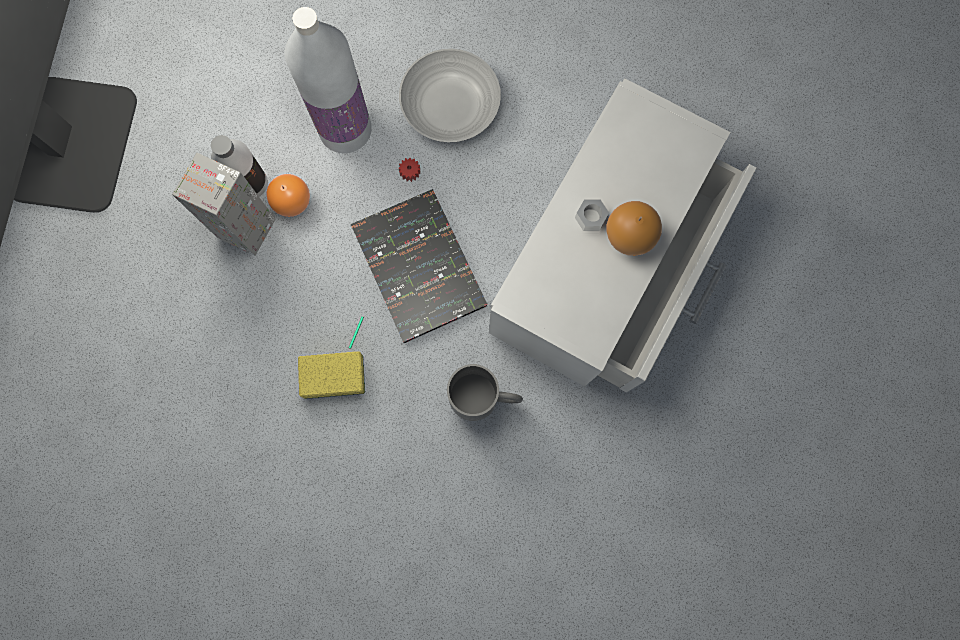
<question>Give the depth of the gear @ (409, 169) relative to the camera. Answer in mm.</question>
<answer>1263</answer>
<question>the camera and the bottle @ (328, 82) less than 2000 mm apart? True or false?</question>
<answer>True</answer>
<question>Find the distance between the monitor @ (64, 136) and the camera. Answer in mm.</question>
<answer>1248</answer>
